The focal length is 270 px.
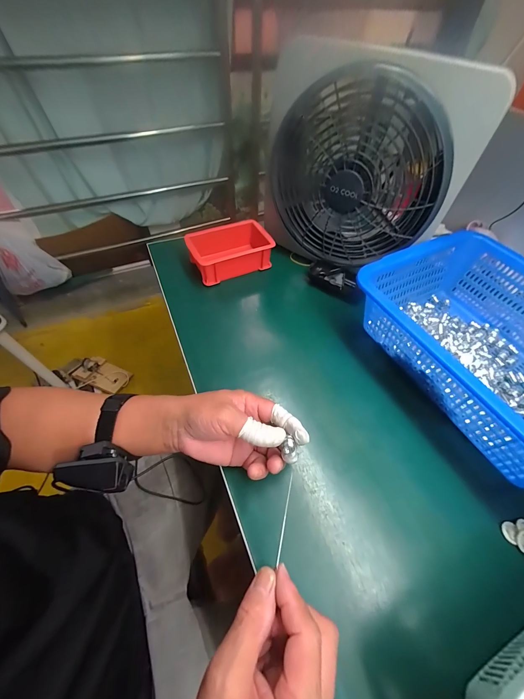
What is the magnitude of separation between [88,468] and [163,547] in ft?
0.81

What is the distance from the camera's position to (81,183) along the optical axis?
119.0 cm

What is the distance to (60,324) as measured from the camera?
5.033 ft

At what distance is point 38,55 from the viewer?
0.91 metres

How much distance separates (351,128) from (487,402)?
41.3 cm

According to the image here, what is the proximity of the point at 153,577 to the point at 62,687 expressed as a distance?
18.5 centimetres

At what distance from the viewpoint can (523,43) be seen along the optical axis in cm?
140.8

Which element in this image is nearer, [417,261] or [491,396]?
[491,396]

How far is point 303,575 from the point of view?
0.27m

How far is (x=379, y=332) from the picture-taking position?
0.41 metres

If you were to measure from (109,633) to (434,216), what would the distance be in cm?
65.0

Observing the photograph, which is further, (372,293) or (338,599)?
(372,293)

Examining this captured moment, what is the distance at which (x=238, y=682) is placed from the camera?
0.565 feet

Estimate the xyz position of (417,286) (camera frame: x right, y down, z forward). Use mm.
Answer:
(269, -108, 470)

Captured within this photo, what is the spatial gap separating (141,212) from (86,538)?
141.1 centimetres

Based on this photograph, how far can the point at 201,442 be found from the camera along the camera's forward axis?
292mm

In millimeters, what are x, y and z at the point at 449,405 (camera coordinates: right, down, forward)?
(239, 72, 347)

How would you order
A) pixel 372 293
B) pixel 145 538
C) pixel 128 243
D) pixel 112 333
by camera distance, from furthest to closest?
pixel 112 333
pixel 128 243
pixel 145 538
pixel 372 293

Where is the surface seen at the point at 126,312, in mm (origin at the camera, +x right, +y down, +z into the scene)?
(-806, -219, 1625)

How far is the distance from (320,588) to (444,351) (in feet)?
0.90

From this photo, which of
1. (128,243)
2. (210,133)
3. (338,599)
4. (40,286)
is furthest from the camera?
(128,243)

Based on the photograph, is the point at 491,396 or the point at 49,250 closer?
the point at 491,396

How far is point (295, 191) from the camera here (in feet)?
1.59
